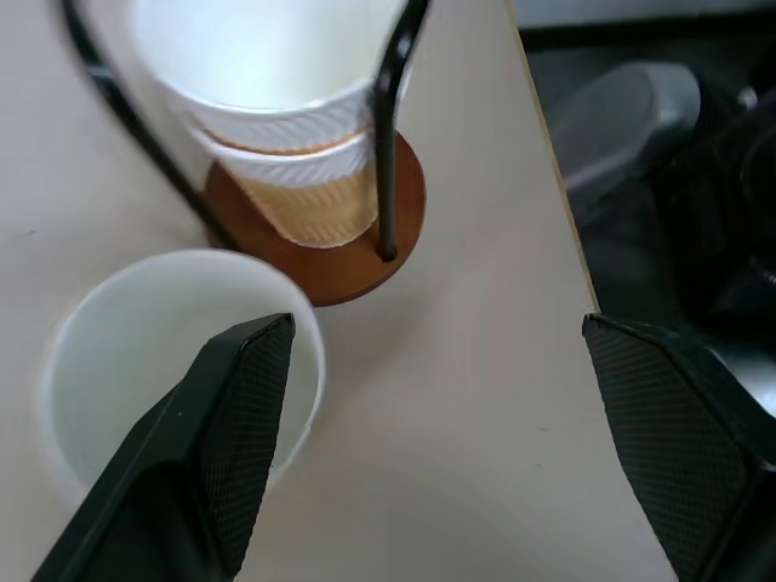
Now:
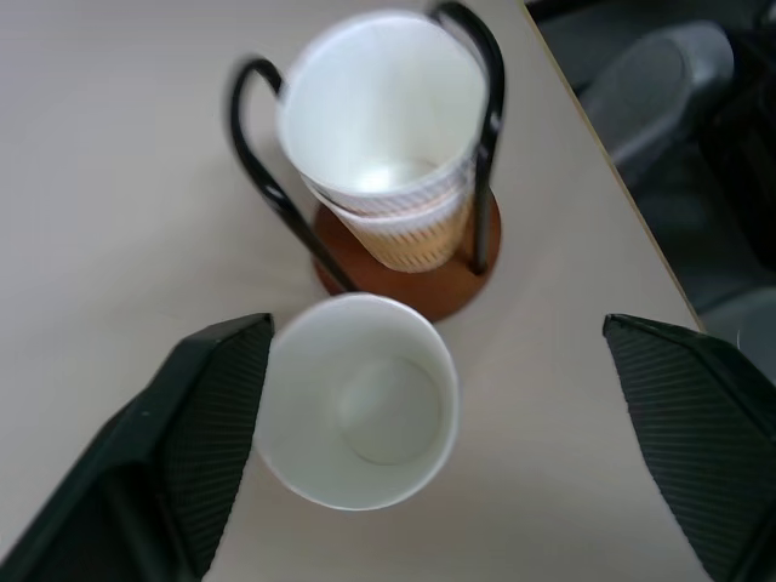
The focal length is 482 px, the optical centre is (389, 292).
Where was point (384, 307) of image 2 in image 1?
[244, 269]
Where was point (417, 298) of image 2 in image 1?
[311, 275]
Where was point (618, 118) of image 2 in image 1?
[580, 141]
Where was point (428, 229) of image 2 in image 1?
[323, 189]
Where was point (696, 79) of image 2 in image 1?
[662, 117]
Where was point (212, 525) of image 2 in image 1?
on the gripper
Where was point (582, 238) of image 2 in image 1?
[509, 245]
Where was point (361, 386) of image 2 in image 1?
hidden
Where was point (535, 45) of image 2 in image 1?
[503, 29]
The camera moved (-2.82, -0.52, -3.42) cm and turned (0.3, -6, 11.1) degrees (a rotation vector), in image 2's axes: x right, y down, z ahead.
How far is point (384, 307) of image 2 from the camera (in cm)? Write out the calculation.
In image 1: (244, 269)
Lens distortion: small
Without the rotation = (244, 269) rotated by (-0.3, 6, -11.1) degrees = (296, 295)
Disparity in x = 296 - 384 = -88 px
Pixels from centre = 296 - 389 = -93 px
Depth = (focal length * move right - pixels from centre * move ahead) / disparity = (482 * (-2.82) - (-93) * (-3.42)) / (-88) = (-1359.24 - 318.06) / (-88) = -1677.3 / (-88) = 19.1 cm
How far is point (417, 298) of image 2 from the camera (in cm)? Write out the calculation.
In image 1: (311, 275)
Lens distortion: small
Without the rotation = (311, 275) rotated by (-0.3, 6, -11.1) degrees = (360, 288)
Disparity in x = 360 - 417 = -57 px
Pixels from centre = 360 - 389 = -29 px
Depth = (focal length * move right - pixels from centre * move ahead) / disparity = (482 * (-2.82) - (-29) * (-3.42)) / (-57) = (-1359.24 - 99.18) / (-57) = -1458.42 / (-57) = 25.6 cm
